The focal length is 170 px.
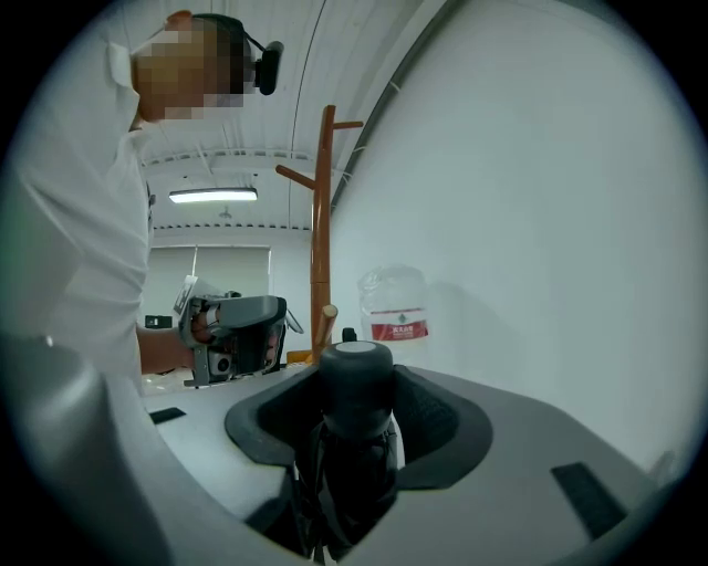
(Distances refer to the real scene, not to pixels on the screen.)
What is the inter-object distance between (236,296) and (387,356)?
0.845ft

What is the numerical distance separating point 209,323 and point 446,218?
76.9 centimetres

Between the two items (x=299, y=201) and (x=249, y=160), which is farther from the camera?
(x=299, y=201)

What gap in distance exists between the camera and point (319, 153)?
30.6cm

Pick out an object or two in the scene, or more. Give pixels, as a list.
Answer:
- water bottle [395,310]

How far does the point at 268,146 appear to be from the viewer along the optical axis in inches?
56.14

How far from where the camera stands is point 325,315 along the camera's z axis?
0.573 ft

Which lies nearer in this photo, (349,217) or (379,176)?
(379,176)

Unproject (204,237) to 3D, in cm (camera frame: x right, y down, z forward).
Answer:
(-326.5, -100.1, 279.7)

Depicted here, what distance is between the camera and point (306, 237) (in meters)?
3.585

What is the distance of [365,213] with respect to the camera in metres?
1.381

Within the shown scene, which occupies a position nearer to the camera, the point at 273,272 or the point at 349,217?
the point at 349,217

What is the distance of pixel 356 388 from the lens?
0.302 ft

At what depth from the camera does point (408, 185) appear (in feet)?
2.715

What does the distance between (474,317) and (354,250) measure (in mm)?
1263

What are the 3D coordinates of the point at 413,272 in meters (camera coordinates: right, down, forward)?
(0.199, -0.038, 0.558)

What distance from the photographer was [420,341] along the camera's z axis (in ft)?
1.752

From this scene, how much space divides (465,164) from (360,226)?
1.071 m
